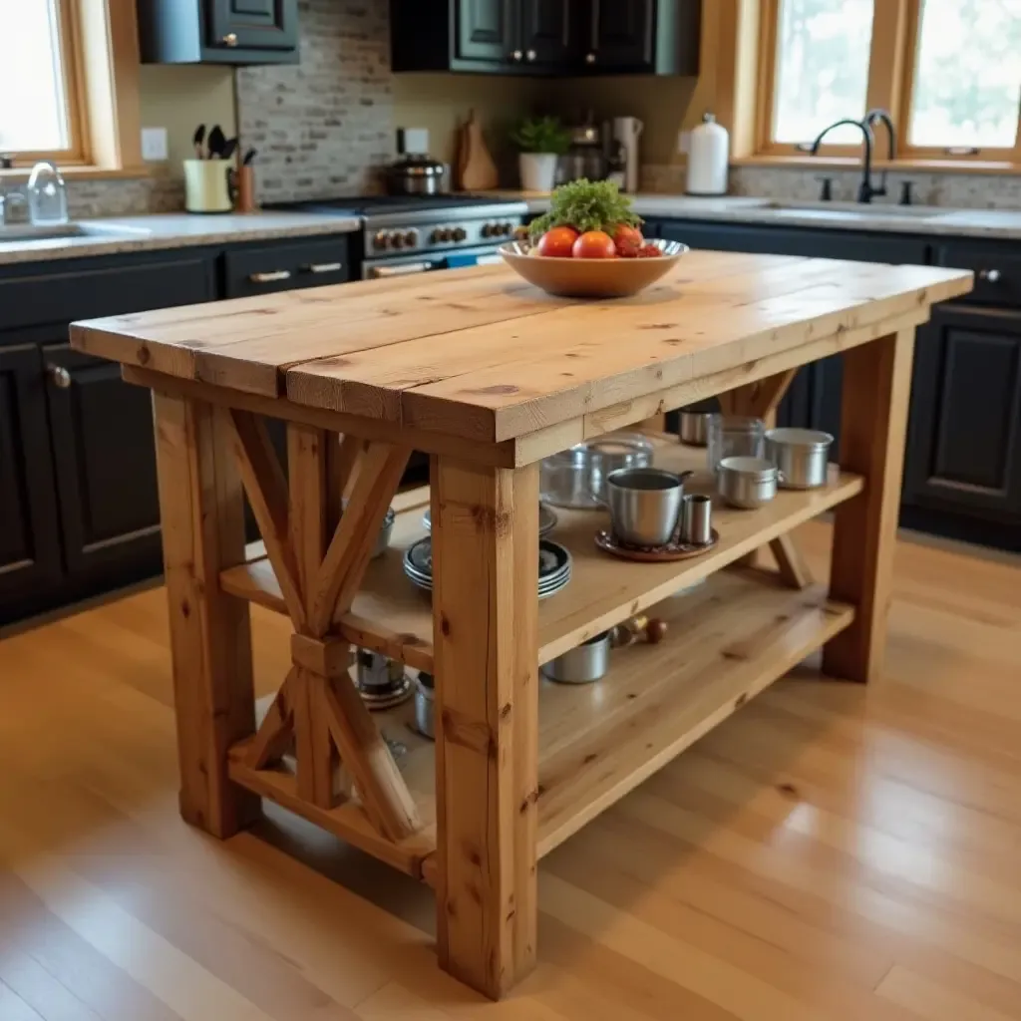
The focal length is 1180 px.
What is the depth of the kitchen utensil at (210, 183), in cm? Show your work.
Opposite edges: (207, 159), (207, 213)
True size ≈ 16.6 cm
Size in pixels = 213 - 159 = 54 px
Distance = focal length * true size / size in pixels = 1180 * 16.6 / 54 = 362.7 cm
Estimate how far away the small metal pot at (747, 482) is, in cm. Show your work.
Opposite edges: (717, 482), (777, 482)
True size ≈ 12.1 cm
Size in pixels = 777 - 717 = 60 px
Distance = focal length * true size / size in pixels = 1180 * 12.1 / 60 = 238.0 cm
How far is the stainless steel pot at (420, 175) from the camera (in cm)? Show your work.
Opposite edges: (383, 175), (448, 175)
True size ≈ 23.4 cm
Size in pixels = 448 - 383 = 65 px
Distance = focal length * true size / size in pixels = 1180 * 23.4 / 65 = 424.8 cm
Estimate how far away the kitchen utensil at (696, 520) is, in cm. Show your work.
Opposite edges: (696, 494), (696, 546)
True size ≈ 9.6 cm
Size in pixels = 546 - 494 = 52 px
Distance = focal length * true size / size in pixels = 1180 * 9.6 / 52 = 217.8 cm
